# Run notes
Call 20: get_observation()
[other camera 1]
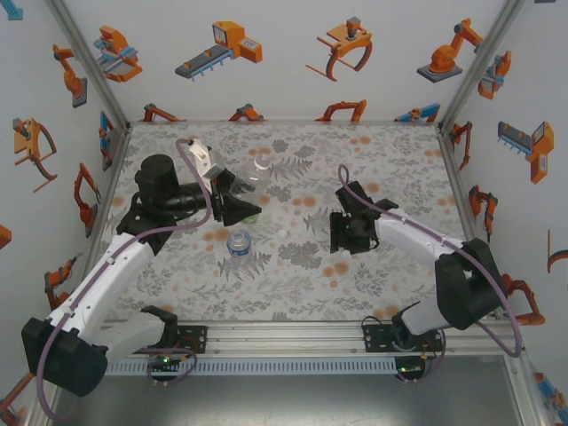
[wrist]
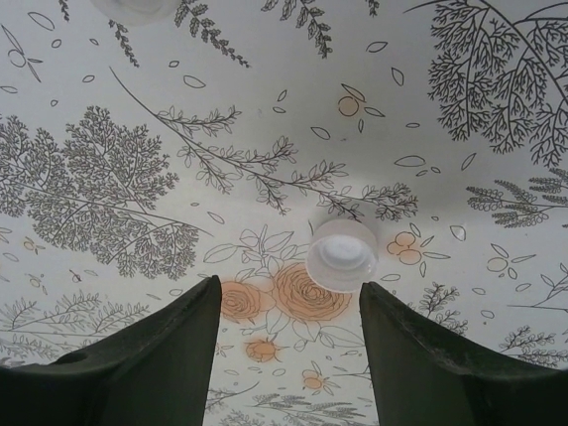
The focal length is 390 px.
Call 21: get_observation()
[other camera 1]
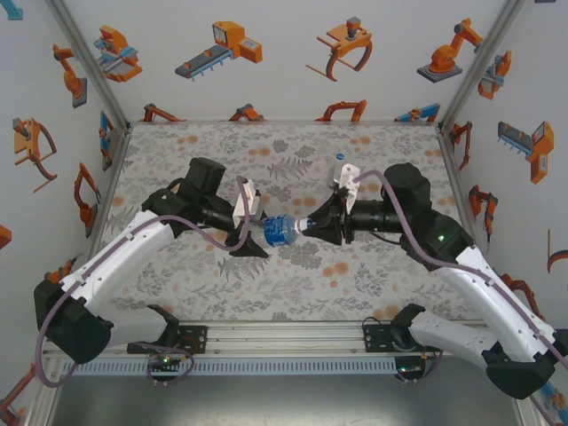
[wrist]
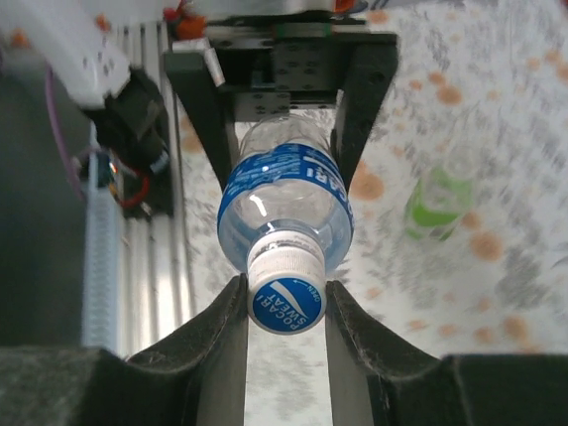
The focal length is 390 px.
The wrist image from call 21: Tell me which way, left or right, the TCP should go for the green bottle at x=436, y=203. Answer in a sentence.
In the photo, the green bottle at x=436, y=203 is found to the right of the gripper.
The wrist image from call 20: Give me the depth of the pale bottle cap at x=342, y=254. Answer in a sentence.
The z-distance from the camera to the pale bottle cap at x=342, y=254 is 7 inches.
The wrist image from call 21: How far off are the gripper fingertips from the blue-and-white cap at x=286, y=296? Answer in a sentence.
The straight-line distance between the gripper tips and the blue-and-white cap at x=286, y=296 is 1 inch.
